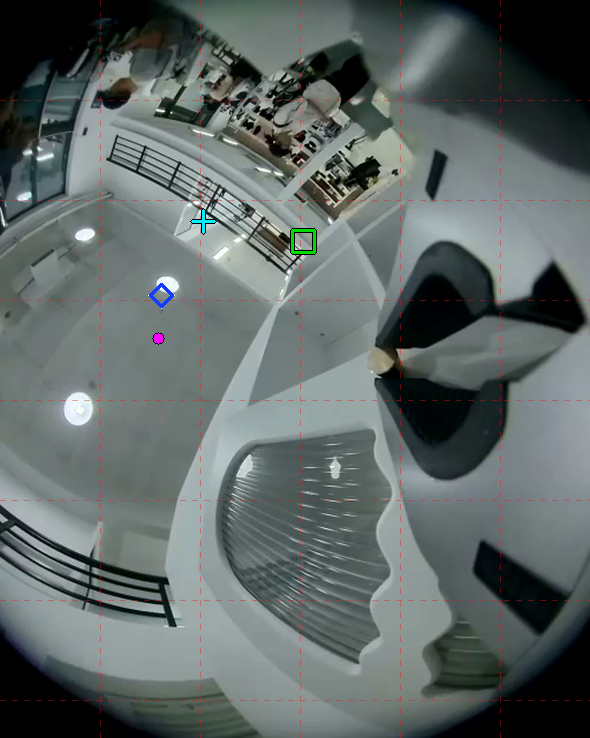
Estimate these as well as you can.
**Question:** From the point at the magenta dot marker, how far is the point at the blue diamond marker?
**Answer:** About 1.32 m.

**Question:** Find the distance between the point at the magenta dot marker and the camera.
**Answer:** About 3.91 m.

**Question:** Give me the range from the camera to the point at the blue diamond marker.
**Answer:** About 4.11 m.

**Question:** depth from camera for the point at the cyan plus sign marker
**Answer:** About 5.20 m.

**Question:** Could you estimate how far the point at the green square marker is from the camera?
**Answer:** About 3.75 m.

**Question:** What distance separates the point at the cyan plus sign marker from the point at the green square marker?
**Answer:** About 4.77 m.

